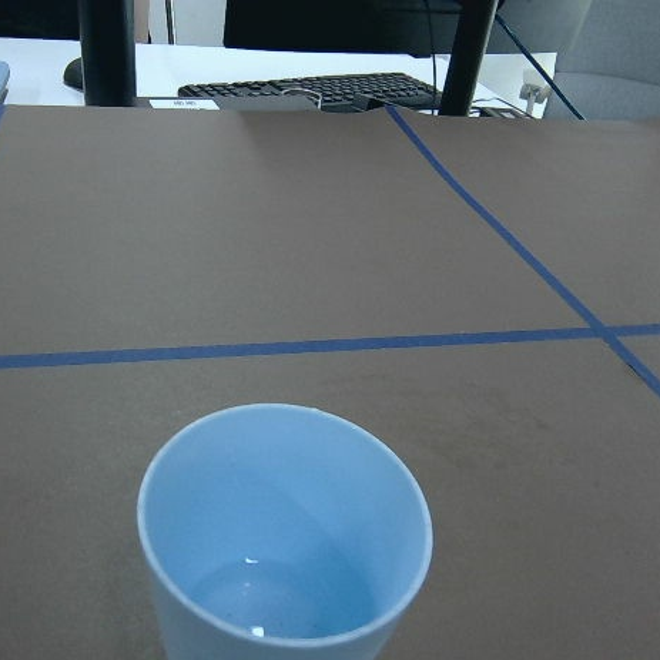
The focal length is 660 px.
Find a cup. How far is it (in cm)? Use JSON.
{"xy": [285, 538], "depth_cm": 22.4}
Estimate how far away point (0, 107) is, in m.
0.629
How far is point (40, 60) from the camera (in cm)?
110.8
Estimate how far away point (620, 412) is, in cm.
34.9
